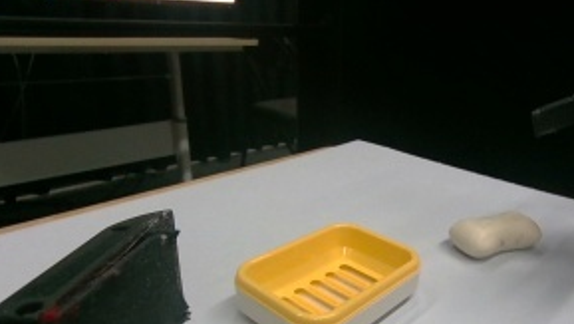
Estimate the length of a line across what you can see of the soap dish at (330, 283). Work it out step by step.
Real size ≈ 13.4 cm
Edge pixels: (256, 321), (414, 251)
Size in the image = √((414 − 256)² + (321 − 251)²) = 173 px
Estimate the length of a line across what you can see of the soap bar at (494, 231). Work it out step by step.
Real size ≈ 3.7 cm
Edge pixels: (492, 215), (498, 253)
Size in the image = √((498 − 492)² + (253 − 215)²) = 38 px
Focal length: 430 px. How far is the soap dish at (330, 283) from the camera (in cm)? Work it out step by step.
Depth = focal length × real size / size in the image = 430 × 13.4 / 173 = 33.3 cm
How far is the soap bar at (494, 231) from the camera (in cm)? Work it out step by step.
Depth = focal length × real size / size in the image = 430 × 3.7 / 38 = 41.9 cm
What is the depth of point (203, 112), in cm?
223.6
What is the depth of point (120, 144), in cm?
177.9
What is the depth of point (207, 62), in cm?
215.6
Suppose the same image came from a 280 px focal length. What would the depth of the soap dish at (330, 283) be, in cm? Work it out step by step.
Depth = focal length × real size / size in the image = 280 × 13.4 / 173 = 21.7 cm
